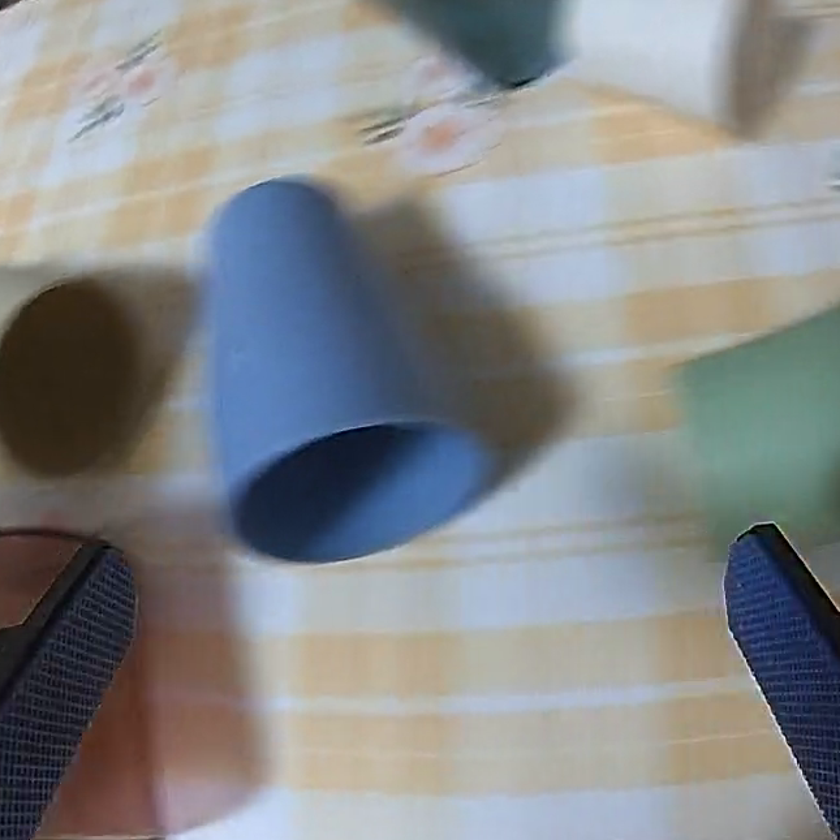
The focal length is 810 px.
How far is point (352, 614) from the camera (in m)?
0.23
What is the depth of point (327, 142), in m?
0.32
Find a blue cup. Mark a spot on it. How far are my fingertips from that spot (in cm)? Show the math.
Where the fingertips would meet: at (430, 558), depth: about 12.9 cm
Blue cup: at (318, 370), depth: about 19.1 cm
Ahead = object depth - fingertip depth = 19.1 - 12.9 = 6.2 cm
Right of the fingertips: about -2.6 cm
Down from the fingertips: about -2.8 cm
Straight-line distance = sqrt(ahead^2 + right^2 + down^2) = sqrt(6.2^2 + (-2.6)^2 + (-2.8)^2) = 7.3 cm
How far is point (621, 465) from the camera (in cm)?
23.0
